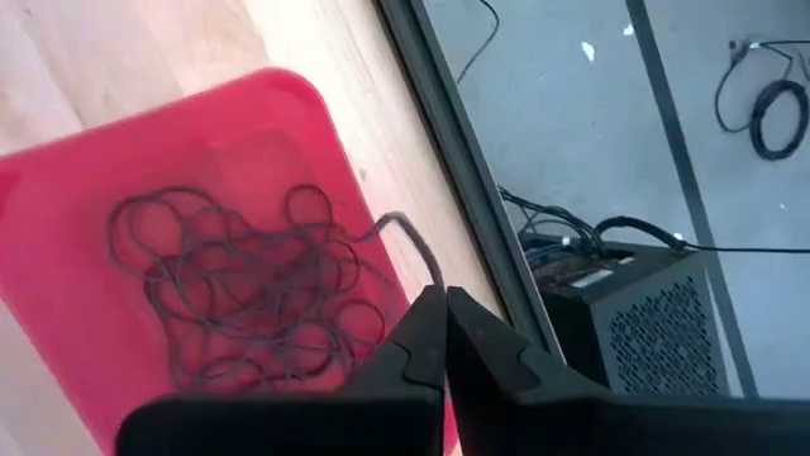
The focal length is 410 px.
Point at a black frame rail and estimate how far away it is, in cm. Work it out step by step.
Location: (457, 165)
Endpoints: (451, 188), (490, 172)
Apparent size = sqrt((490 - 451)^2 + (188 - 172)^2) = 42 px
Physical size ≈ 2.5 cm
Depth = focal length * physical size / apparent size = 410 * 2.5 / 42 = 24.4 cm
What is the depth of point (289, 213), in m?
0.224
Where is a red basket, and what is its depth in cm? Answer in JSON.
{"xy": [76, 165], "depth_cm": 15.7}
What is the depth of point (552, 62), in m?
1.237
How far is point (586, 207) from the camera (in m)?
1.312
